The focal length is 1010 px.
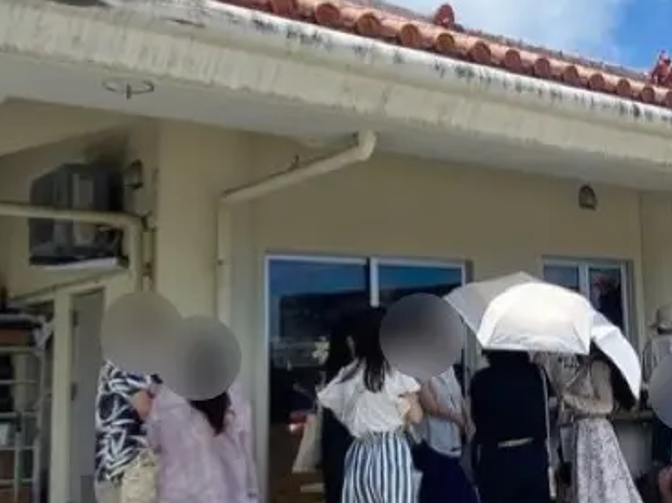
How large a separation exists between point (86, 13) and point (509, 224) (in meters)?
5.51

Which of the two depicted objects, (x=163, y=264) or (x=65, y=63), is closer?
(x=65, y=63)

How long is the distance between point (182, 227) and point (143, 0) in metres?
3.23

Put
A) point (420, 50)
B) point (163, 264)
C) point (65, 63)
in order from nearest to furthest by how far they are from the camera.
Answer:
point (65, 63)
point (420, 50)
point (163, 264)

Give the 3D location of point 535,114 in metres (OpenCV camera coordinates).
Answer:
(1.12, -0.77, 5.56)

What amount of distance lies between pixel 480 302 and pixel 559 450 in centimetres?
188

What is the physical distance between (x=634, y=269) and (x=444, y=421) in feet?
11.9

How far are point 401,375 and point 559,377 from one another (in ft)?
6.54

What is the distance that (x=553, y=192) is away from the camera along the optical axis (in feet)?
30.4

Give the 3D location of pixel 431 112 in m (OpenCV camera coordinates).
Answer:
(0.49, -0.72, 5.16)

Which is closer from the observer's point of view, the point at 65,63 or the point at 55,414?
the point at 65,63

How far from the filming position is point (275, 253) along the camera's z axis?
7627mm

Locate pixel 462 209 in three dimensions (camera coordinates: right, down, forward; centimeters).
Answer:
(109, -36, 863)

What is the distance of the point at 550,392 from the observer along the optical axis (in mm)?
7183

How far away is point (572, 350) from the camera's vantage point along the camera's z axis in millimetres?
5440

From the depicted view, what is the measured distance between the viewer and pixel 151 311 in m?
5.24

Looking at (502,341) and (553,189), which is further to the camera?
(553,189)

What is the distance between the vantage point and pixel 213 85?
4.49m

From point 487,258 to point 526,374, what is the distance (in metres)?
3.20

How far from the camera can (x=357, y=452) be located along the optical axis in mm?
5335

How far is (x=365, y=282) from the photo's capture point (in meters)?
8.06

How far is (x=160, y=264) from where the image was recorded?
7147mm

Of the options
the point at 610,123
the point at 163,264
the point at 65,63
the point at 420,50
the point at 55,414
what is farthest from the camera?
the point at 55,414
